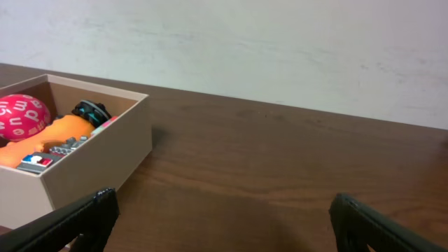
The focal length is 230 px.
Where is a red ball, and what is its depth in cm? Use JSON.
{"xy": [25, 118], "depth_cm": 28.5}
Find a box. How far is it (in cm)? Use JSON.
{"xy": [99, 166], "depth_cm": 25.5}
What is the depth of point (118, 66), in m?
0.627
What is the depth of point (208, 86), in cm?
62.2
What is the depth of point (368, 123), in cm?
57.4
